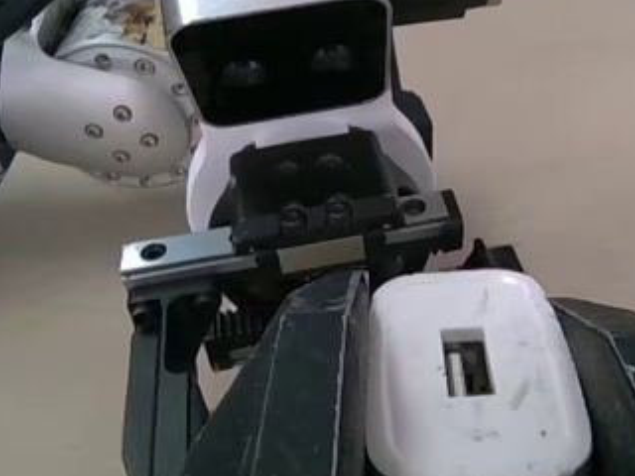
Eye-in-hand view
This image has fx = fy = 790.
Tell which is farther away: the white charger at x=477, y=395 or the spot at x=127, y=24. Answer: the spot at x=127, y=24
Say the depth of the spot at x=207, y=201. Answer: 19.5 cm
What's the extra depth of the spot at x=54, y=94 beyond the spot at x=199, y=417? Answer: 10.0 cm
